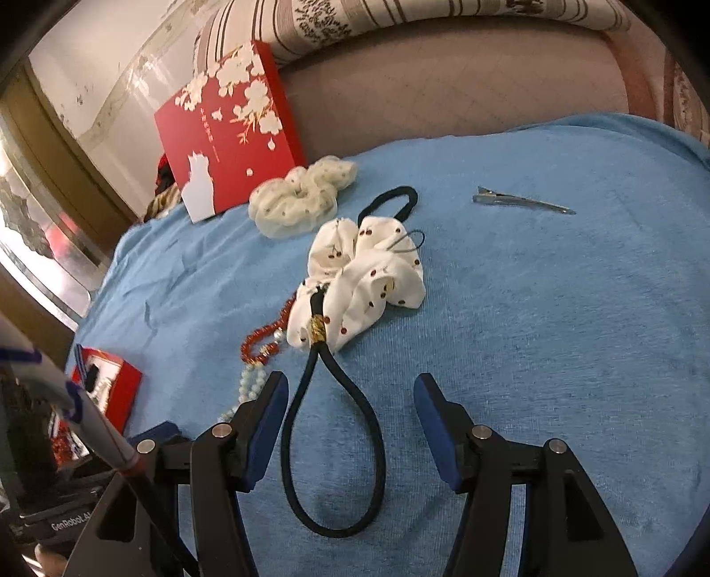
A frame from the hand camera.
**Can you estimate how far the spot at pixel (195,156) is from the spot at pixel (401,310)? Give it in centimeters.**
Close to 40.2 cm.

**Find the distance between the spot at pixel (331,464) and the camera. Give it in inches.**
Around 4.9 in.

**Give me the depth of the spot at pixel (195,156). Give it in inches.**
Estimated at 13.0 in.

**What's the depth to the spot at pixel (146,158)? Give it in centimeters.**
74.4 cm, roughly.

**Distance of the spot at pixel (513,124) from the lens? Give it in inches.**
I'd estimate 10.6 in.

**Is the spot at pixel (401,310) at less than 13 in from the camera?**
yes

